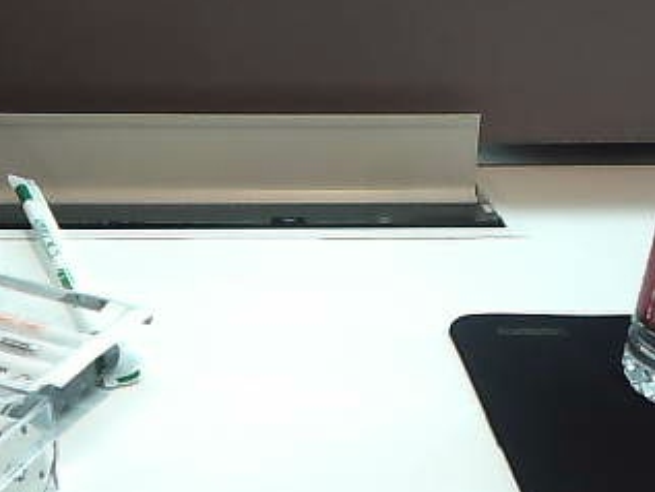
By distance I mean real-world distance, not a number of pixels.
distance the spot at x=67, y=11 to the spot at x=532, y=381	442 mm.
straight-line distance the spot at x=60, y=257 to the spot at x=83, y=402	140 mm.
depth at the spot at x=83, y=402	426 mm.
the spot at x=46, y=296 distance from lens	467 mm.
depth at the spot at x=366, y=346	489 mm.
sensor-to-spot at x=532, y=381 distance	454 mm.
